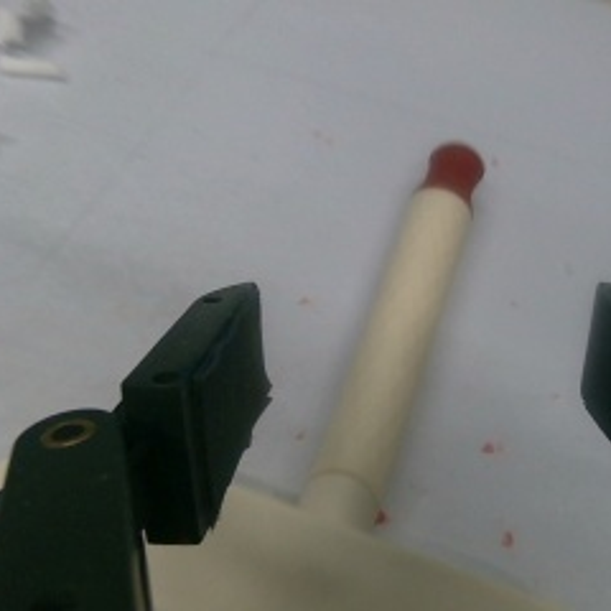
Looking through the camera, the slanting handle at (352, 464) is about 15 centimetres away.
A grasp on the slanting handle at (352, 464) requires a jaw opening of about 2 centimetres.
